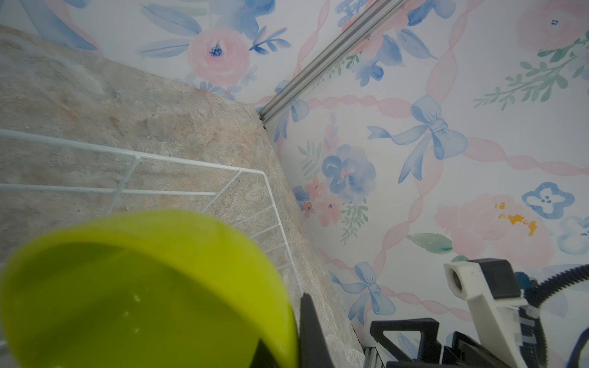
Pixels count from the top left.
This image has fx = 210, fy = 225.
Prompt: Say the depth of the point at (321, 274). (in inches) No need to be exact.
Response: ~21 in

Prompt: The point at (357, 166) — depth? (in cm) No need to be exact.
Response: ~56 cm

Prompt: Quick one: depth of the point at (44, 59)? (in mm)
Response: ~249 mm

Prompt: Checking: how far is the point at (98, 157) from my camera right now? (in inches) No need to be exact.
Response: ~10 in

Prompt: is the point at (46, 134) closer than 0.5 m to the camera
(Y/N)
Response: Y

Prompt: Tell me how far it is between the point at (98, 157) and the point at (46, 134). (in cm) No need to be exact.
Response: ~4 cm

